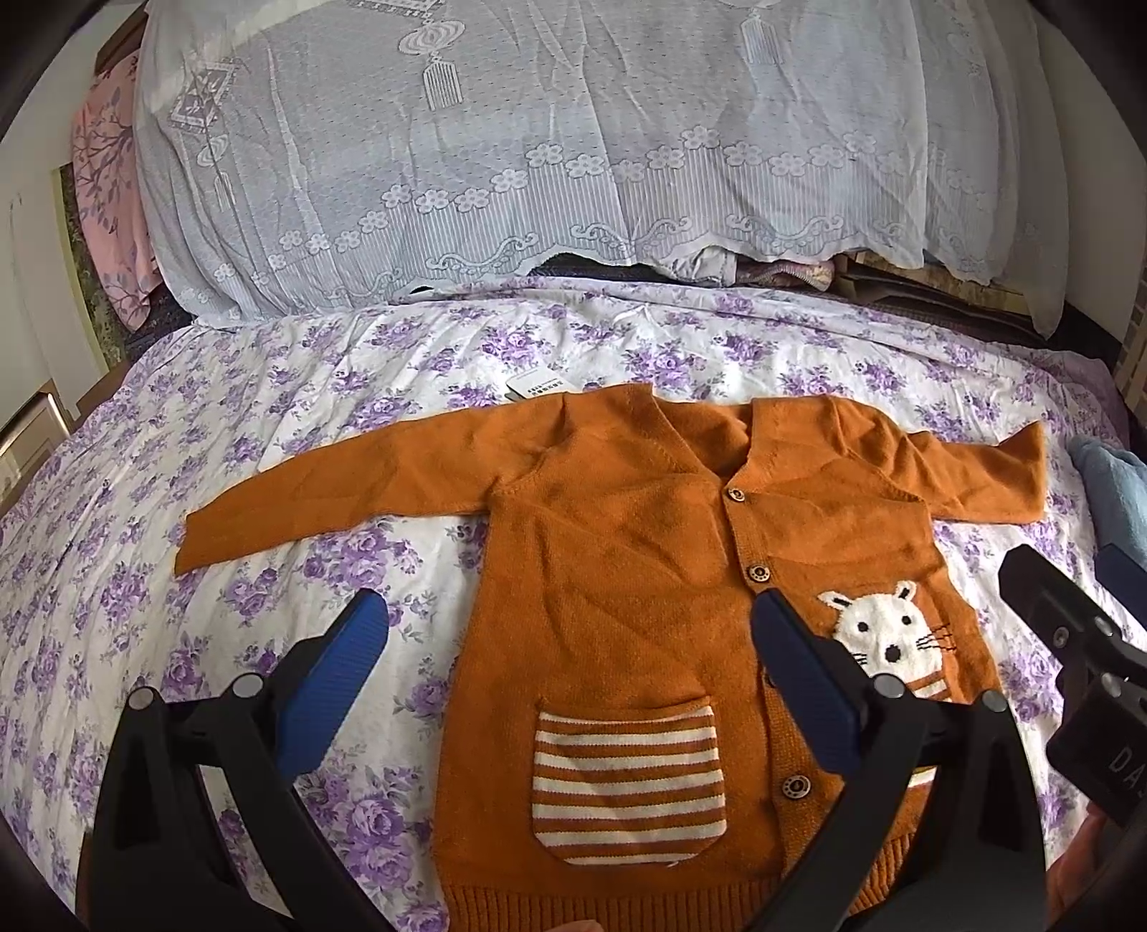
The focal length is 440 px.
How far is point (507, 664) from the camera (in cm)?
20.0
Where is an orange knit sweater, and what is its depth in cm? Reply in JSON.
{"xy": [627, 775], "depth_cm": 15.2}
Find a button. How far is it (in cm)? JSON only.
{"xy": [798, 784], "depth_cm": 13.5}
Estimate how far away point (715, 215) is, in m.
0.507
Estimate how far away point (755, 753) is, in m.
0.152
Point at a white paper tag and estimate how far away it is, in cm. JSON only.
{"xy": [535, 383], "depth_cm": 41.5}
